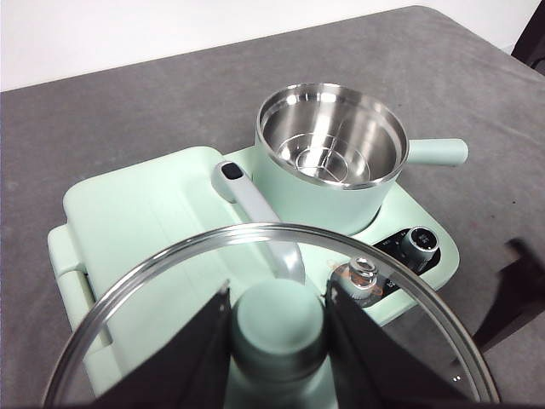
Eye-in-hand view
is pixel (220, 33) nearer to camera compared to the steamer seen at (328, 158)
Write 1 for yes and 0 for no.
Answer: 0
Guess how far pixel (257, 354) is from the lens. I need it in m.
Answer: 0.103 m
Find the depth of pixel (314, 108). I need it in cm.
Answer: 45.0 cm
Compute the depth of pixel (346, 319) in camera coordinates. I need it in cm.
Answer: 9.5 cm
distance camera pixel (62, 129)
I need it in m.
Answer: 0.550 m
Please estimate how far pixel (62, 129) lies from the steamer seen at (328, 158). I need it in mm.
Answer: 379 mm
